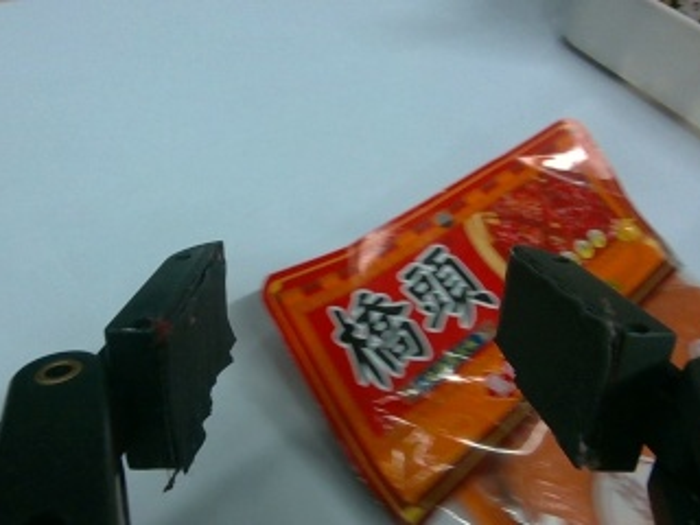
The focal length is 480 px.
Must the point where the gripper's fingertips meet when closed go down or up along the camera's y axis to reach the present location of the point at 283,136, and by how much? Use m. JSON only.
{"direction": "up", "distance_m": 0.069}

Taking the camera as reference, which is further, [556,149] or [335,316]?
[556,149]

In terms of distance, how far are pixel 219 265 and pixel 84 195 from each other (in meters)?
0.128

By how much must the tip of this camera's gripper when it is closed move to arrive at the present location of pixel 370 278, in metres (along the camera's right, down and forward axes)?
(0.005, -0.002, 0.061)

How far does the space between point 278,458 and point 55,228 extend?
4.78 inches

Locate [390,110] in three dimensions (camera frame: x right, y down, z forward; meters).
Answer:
(0.022, -0.083, 0.261)

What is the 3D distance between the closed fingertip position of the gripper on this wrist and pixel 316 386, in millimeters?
49

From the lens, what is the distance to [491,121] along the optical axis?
0.898 ft

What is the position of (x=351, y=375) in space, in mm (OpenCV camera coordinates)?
(0, 37, 154)

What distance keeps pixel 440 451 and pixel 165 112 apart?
192mm

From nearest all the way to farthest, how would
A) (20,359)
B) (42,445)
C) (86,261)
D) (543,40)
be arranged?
1. (42,445)
2. (20,359)
3. (86,261)
4. (543,40)

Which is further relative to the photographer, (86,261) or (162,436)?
(86,261)

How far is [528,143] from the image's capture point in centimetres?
22.7

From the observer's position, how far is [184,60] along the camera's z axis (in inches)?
9.92

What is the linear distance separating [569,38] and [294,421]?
32.3cm

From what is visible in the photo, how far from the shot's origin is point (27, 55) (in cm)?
22.9

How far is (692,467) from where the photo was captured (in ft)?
0.212

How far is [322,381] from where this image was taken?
0.150m

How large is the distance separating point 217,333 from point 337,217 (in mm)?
124

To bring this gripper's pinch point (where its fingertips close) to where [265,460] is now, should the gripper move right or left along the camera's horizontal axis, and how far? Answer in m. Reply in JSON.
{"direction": "left", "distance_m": 0.029}

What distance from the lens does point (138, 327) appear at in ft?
0.225

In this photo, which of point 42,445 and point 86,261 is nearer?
point 42,445

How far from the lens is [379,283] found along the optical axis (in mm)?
176

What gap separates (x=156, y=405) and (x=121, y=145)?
174 millimetres

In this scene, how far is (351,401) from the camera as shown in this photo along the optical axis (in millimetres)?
150

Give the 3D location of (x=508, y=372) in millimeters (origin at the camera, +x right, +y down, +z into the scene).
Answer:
(55, 39, 169)

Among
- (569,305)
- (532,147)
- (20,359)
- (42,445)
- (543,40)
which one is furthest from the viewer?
(543,40)
